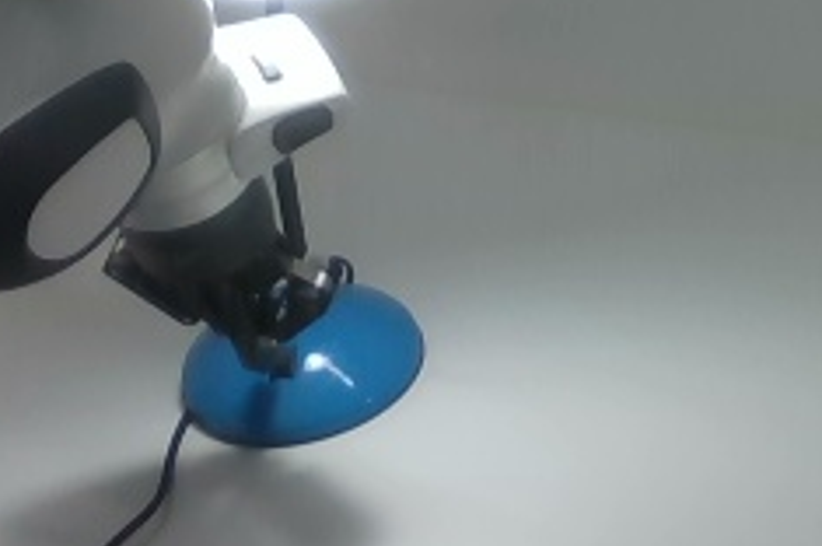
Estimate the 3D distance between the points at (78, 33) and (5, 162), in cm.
6.2
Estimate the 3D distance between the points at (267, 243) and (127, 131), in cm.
17.6
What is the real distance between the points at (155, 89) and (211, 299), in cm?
21.0
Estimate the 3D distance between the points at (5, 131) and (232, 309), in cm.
26.1
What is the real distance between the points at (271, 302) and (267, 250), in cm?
7.6
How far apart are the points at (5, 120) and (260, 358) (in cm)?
32.0
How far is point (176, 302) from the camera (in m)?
1.129
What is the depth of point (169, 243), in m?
1.023
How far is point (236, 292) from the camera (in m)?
1.083
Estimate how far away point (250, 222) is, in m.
1.042
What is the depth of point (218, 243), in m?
1.032
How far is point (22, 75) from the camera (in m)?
0.868
